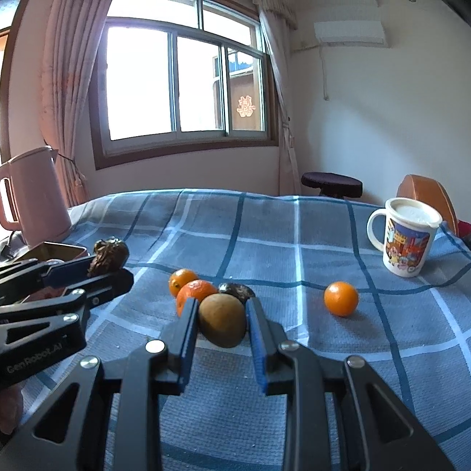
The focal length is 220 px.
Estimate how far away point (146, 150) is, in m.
1.24
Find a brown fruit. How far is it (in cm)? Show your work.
Pixel: (222, 313)
Edge pixels: (222, 293), (222, 347)
Span in the image = 347 − 293 = 54 px
True span ≈ 2.8 cm
Distance = focal length × true span ÷ span in the image = 220 × 2.8 ÷ 54 = 11.4 cm
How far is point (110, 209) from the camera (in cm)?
46.5
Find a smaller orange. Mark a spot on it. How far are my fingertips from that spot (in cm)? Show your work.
Where the fingertips would meet: at (222, 309), depth ≈ 12.9 cm
Smaller orange: at (200, 288), depth ≈ 19.9 cm
Ahead = object depth − fingertip depth = 19.9 − 12.9 = 7.0 cm
Right of the fingertips ≈ -1.9 cm
Down from the fingertips ≈ 0.0 cm
Distance = √(ahead² + right² + down²) = √(7.0² + (-1.9)² + 0.0²) = 7.3 cm
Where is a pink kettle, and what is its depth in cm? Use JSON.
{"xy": [41, 201], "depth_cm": 37.2}
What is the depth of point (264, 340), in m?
0.08
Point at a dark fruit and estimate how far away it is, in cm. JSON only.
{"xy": [238, 290], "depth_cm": 22.1}
